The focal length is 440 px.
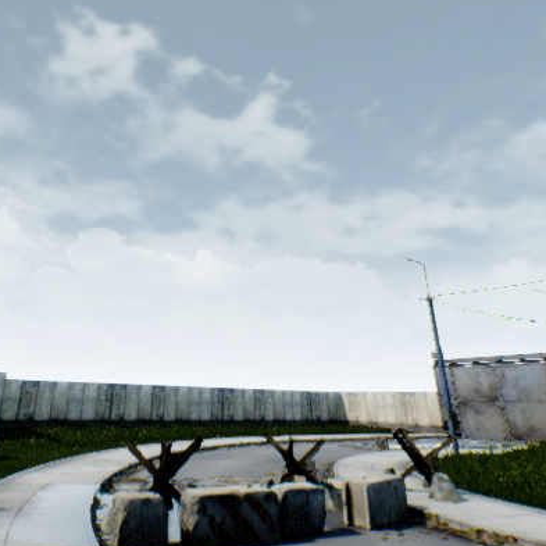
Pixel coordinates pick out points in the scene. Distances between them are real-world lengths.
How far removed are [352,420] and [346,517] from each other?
141 feet

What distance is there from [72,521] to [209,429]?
27292mm

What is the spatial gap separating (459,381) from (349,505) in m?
35.7

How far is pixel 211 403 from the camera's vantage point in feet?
144

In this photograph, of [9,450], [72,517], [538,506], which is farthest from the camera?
[9,450]

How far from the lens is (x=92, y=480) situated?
45.3 feet

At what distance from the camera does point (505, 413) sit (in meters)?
40.4

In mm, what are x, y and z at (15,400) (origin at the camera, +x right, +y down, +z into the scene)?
(-20030, 9848, 33807)

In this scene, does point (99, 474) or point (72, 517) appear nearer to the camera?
point (72, 517)

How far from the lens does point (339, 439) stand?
3479 cm

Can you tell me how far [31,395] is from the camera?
34518mm

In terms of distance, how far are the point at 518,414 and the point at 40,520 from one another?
38.7m

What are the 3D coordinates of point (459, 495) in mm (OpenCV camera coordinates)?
(4649, 5632, 13328)

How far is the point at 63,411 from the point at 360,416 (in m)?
30.5

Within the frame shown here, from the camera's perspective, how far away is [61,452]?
19984mm

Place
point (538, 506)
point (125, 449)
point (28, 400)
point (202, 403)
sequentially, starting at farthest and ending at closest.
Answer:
point (202, 403), point (28, 400), point (125, 449), point (538, 506)

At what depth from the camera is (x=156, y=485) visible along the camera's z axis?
10.8 m

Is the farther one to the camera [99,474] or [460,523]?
[99,474]

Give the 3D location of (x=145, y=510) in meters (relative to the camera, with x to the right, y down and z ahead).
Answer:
(-2.34, 4.14, 8.32)

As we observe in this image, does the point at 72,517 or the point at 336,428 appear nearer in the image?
the point at 72,517

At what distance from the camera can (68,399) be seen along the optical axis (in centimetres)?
3619

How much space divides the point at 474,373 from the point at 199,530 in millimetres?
38641

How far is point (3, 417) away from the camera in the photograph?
33.1m
